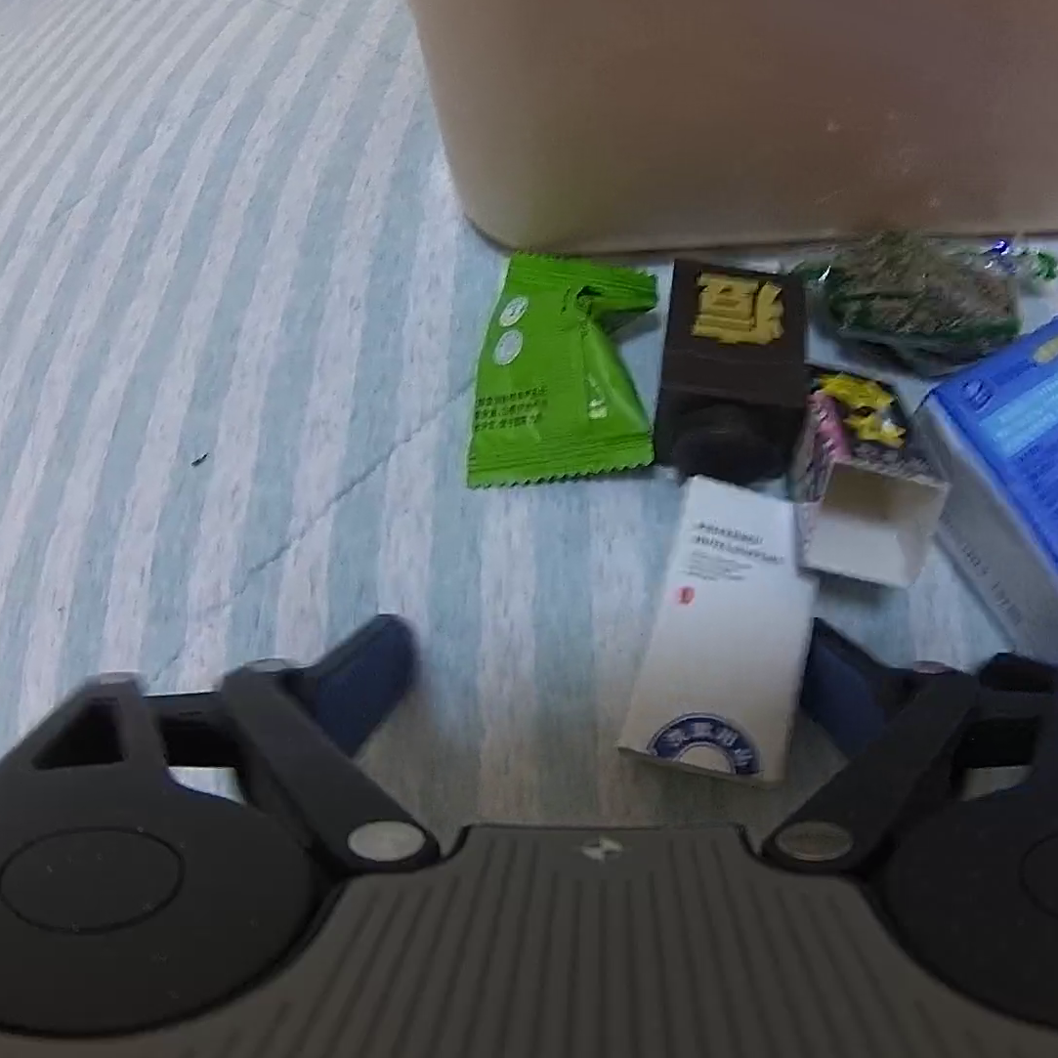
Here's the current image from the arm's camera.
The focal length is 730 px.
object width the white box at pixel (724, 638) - 3.0 centimetres
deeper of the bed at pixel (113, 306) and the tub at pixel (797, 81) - the bed
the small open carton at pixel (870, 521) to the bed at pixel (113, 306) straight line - 22.5 centimetres
